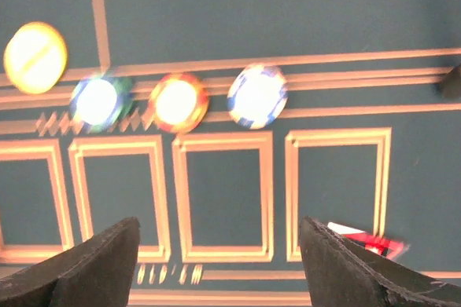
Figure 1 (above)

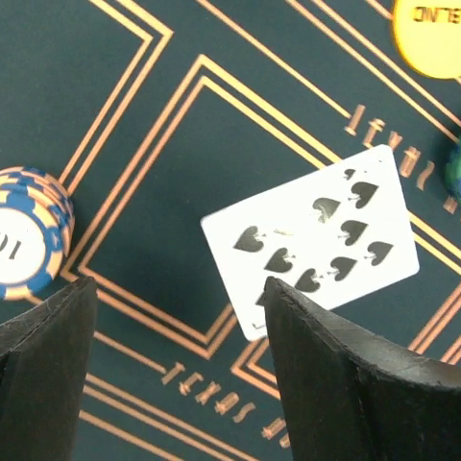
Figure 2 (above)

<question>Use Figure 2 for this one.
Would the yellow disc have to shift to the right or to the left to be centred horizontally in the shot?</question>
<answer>left</answer>
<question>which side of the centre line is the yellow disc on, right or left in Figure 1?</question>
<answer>left</answer>
